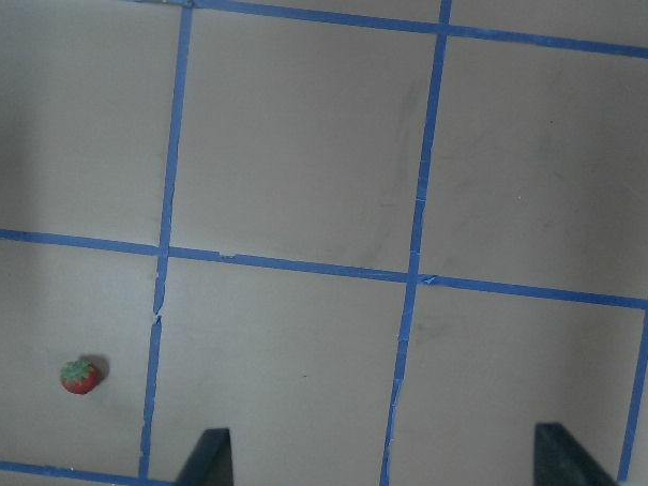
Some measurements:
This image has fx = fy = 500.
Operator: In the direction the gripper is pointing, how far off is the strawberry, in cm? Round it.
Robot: 30
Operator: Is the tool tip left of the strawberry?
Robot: No.
